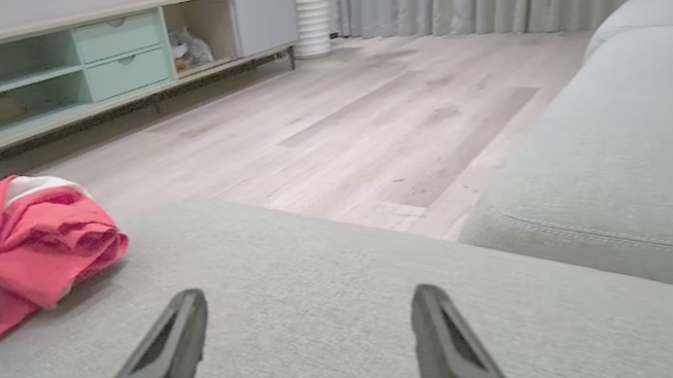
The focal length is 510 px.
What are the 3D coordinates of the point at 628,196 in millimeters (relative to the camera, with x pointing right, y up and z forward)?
(299, -9, 544)

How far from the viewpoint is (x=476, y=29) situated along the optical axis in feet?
12.23

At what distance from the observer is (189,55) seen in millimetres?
2761

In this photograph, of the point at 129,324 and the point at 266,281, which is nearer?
the point at 129,324

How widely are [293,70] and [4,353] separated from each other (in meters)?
3.00

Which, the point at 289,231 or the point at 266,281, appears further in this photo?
the point at 289,231

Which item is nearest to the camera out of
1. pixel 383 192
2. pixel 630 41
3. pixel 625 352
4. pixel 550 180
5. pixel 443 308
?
pixel 443 308

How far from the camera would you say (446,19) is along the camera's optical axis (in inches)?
149.78

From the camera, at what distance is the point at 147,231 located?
53.4 centimetres

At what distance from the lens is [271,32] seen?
3.00 metres

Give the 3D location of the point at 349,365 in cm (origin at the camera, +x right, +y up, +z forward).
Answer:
(0.8, -10.7, 30.0)

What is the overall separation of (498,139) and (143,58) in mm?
1550

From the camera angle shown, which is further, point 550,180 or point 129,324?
point 550,180

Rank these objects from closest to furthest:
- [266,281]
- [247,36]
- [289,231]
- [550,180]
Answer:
[266,281] → [289,231] → [550,180] → [247,36]

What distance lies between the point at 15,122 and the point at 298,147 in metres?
1.15

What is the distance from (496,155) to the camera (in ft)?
5.39

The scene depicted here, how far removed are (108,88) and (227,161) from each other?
2.414 feet

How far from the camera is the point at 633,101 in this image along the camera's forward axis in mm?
788

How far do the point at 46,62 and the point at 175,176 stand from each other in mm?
914

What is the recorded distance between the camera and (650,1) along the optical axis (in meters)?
1.81

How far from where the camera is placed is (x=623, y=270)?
502 mm

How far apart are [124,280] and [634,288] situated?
0.40m

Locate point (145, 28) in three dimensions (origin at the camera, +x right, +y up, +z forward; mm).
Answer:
(-840, 701, 2297)
